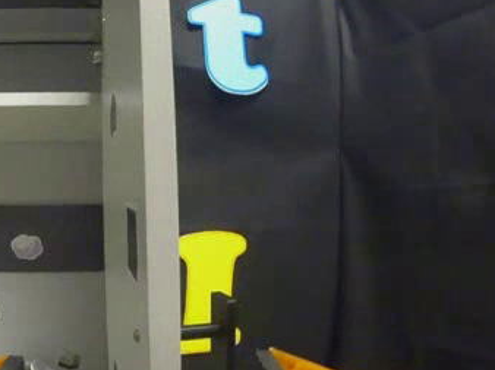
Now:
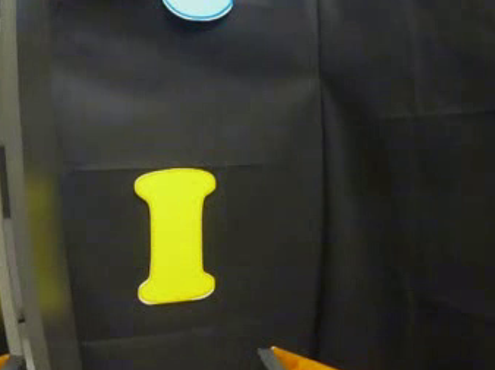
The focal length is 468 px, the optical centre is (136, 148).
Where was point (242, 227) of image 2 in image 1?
[267, 285]
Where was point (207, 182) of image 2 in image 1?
[238, 244]
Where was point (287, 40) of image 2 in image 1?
[313, 113]
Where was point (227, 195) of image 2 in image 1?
[256, 256]
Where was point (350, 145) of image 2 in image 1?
[366, 210]
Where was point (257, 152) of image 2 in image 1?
[282, 217]
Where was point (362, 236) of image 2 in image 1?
[375, 292]
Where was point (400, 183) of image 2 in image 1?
[413, 245]
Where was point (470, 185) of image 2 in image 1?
[478, 245]
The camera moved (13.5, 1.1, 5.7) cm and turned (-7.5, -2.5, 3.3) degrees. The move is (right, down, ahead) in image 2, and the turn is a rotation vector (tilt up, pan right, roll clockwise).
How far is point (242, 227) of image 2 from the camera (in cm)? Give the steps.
Match in image 1: (267, 285)
Lens distortion: too large to triangulate
Depth by eye ≈ 100.5 cm
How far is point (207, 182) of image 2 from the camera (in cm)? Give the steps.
Match in image 1: (238, 244)
Lens distortion: too large to triangulate
Depth by eye ≈ 99.1 cm
